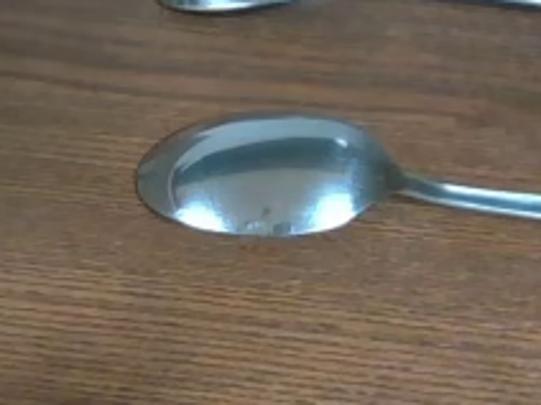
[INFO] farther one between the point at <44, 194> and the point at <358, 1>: The point at <358, 1>.
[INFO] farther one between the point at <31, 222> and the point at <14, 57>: The point at <14, 57>.
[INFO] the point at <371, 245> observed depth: 237 millimetres.
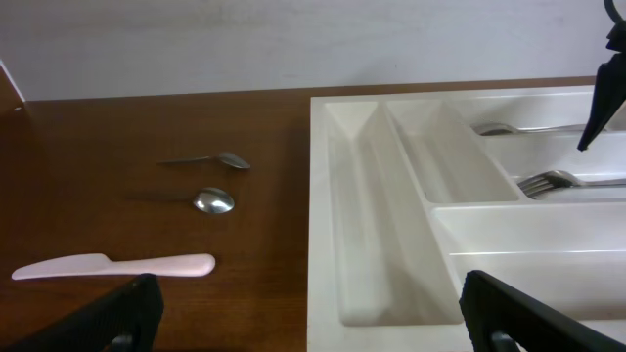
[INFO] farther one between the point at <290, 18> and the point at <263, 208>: The point at <290, 18>.
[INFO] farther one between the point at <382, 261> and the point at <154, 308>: The point at <382, 261>.
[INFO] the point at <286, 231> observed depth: 305 millimetres.
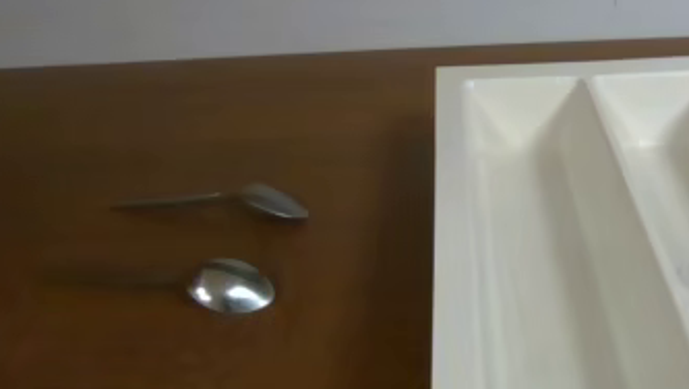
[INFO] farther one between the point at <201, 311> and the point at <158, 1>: The point at <158, 1>.
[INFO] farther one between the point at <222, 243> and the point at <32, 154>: The point at <32, 154>.
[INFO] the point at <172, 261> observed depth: 380 millimetres.
